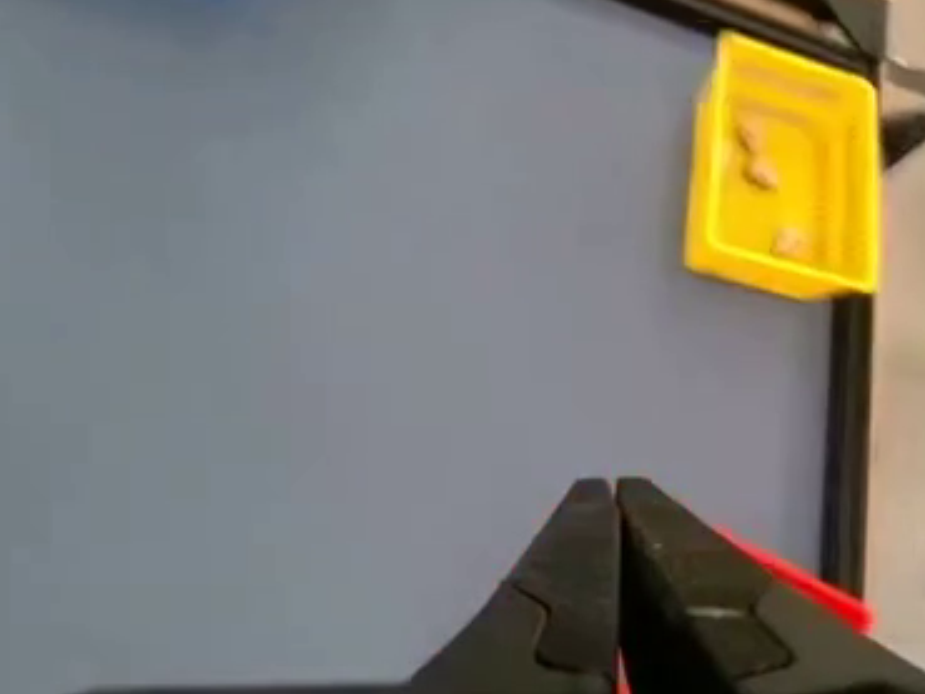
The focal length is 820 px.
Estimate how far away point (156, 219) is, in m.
0.430
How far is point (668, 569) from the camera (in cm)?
7.8
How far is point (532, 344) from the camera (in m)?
0.472
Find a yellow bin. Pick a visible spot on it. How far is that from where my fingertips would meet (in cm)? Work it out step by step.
Where the fingertips would meet: pixel (610, 531), depth ≈ 10.9 cm
Yellow bin: pixel (785, 196), depth ≈ 54.6 cm
Ahead = object depth - fingertip depth = 54.6 - 10.9 = 43.7 cm
Right of the fingertips ≈ 16.1 cm
Down from the fingertips ≈ -15.0 cm
Total distance = √(ahead² + right² + down²) = √(43.7² + 16.1² + (-15.0)²) = 48.9 cm
